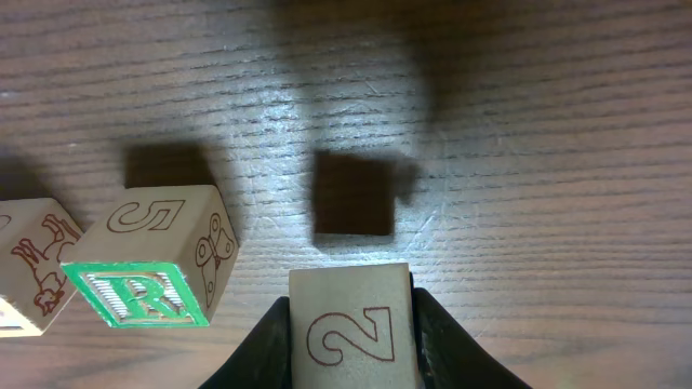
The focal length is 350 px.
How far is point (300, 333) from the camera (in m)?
0.076
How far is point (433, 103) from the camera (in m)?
0.086
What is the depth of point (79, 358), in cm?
17.8
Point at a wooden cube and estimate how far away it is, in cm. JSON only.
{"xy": [147, 266], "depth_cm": 8.2}
